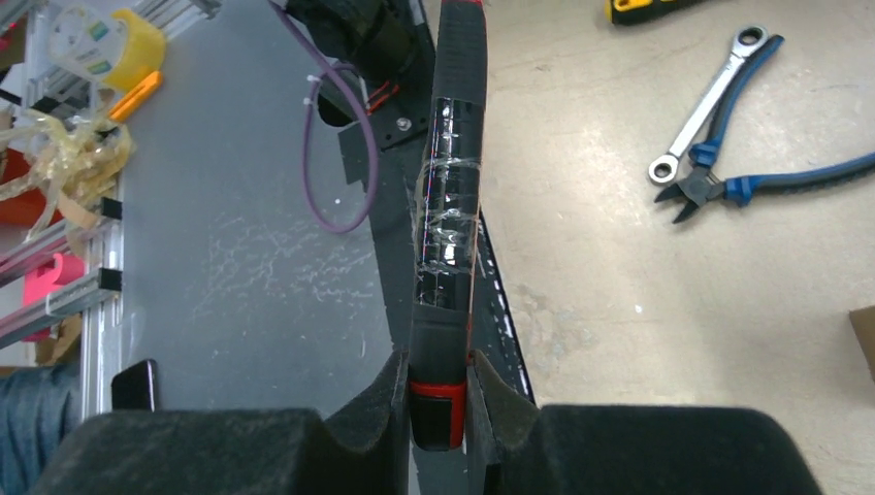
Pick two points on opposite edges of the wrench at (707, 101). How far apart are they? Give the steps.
Actual size ~ 13.9 cm
Edges: (654, 181), (759, 26)
Size in pixels = sqrt((759 - 654)**2 + (181 - 26)**2) = 187 px
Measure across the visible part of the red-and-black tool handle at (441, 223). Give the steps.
Actual size ~ 1.7 cm
Edges: (415, 222), (476, 226)
Size in pixels = sqrt((476 - 415)**2 + (226 - 222)**2) = 61 px
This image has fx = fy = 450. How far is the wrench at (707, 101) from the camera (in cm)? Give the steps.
Distance = focal length * actual size / size in pixels = 450 * 13.9 / 187 = 33.4 cm
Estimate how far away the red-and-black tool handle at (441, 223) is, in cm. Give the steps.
Distance = focal length * actual size / size in pixels = 450 * 1.7 / 61 = 12.5 cm
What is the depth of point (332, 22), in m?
0.368
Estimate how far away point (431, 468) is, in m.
0.093
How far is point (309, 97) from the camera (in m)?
0.512
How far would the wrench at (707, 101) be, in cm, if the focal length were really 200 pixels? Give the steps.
Distance = focal length * actual size / size in pixels = 200 * 13.9 / 187 = 14.9 cm
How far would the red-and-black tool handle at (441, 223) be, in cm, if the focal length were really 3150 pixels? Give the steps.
Distance = focal length * actual size / size in pixels = 3150 * 1.7 / 61 = 87.8 cm
